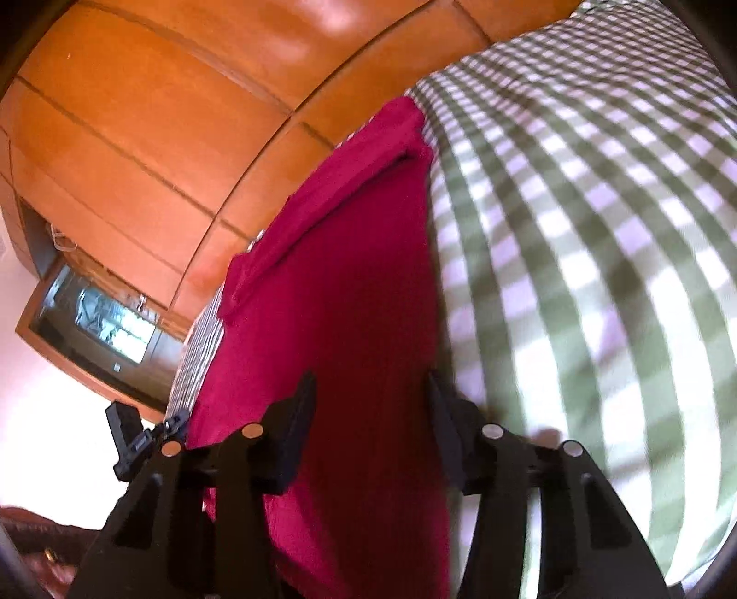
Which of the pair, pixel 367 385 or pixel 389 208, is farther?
pixel 389 208

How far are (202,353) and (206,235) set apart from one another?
0.40 metres

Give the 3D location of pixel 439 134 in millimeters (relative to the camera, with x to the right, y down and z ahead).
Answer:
(65, -157, 214)

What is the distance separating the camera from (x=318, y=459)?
0.420 feet

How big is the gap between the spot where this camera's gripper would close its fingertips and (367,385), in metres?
0.007

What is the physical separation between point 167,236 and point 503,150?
0.97 m

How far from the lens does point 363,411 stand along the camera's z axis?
129 mm

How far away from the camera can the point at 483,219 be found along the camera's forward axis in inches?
5.15

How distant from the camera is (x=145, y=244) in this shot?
773 millimetres

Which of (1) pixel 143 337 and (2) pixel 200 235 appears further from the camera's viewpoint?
(1) pixel 143 337

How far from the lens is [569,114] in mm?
120

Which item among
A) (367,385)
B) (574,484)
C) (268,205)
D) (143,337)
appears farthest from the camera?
(143,337)

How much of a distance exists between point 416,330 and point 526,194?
0.09m

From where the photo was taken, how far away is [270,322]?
0.27 meters

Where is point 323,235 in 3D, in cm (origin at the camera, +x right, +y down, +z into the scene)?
(-4.3, -7.1, 26.7)

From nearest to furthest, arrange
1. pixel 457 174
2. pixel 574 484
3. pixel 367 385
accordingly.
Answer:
pixel 574 484
pixel 367 385
pixel 457 174

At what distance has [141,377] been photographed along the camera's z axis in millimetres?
2650

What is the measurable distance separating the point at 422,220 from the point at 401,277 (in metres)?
0.04

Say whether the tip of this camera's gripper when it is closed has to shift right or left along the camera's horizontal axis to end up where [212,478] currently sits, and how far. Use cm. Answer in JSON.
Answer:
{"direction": "left", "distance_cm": 4.7}

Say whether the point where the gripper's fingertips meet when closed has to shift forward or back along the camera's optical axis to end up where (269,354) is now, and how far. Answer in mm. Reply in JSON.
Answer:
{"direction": "forward", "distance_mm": 104}

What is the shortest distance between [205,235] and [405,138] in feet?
2.43

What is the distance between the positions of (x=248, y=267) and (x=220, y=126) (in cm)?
37.2

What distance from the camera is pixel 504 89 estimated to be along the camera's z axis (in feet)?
0.65

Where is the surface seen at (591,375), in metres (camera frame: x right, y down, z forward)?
(0.072, 0.022, 0.069)

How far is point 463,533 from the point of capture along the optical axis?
0.234 ft

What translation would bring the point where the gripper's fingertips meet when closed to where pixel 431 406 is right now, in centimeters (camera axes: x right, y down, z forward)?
(2.3, 0.1, -2.7)

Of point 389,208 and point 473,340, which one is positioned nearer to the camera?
point 473,340
